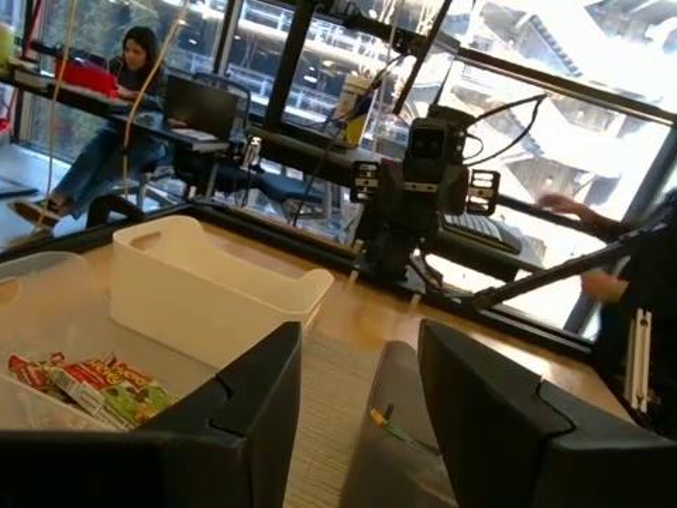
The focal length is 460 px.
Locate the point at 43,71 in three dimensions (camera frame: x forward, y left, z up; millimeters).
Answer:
(2064, 1402, 867)

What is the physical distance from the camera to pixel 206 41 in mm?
3317

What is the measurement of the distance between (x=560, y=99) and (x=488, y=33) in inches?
26.25

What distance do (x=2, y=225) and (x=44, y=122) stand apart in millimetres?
1342

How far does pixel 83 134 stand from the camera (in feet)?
10.644

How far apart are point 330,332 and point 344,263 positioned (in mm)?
234

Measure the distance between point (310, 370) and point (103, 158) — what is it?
2.527 metres

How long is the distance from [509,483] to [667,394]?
0.839 m

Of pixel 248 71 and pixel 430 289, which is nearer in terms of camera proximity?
pixel 430 289

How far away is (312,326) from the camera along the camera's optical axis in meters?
0.554

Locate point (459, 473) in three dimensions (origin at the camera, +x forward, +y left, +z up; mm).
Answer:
(84, -22, -40)

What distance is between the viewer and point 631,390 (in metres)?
0.664

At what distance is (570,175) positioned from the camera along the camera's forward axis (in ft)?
10.749

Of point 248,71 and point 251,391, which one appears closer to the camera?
point 251,391

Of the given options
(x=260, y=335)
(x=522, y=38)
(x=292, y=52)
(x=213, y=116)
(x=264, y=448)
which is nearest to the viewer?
(x=264, y=448)

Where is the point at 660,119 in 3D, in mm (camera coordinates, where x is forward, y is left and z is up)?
(3104, -2090, 876)

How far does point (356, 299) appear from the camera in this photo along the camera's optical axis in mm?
685

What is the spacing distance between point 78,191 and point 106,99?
68.8 cm

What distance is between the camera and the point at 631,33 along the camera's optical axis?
305.2 cm

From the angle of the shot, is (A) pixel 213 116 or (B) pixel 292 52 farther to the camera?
(A) pixel 213 116

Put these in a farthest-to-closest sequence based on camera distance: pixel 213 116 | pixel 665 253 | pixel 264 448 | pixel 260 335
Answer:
pixel 213 116 → pixel 665 253 → pixel 260 335 → pixel 264 448

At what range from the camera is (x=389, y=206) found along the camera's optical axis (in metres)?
0.603

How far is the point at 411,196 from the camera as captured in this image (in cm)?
59.6
